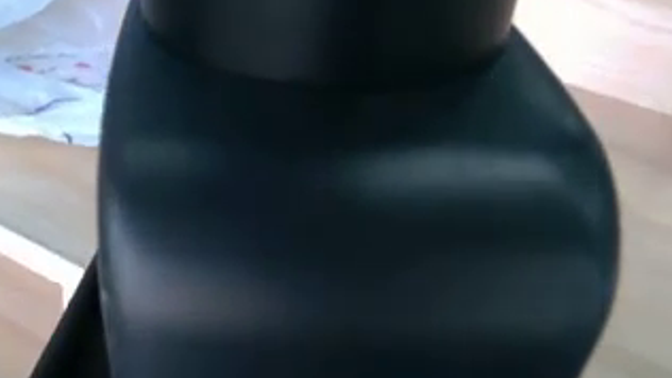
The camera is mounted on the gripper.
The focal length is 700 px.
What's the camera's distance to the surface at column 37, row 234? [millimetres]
365 mm.
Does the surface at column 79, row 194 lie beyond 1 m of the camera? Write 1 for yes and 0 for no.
0
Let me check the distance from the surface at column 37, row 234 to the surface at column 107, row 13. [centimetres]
33.6 cm.
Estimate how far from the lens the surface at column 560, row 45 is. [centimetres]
71.0 cm.
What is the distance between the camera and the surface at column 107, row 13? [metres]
0.641 m.
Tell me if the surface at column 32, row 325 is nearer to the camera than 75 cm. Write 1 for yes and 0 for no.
0
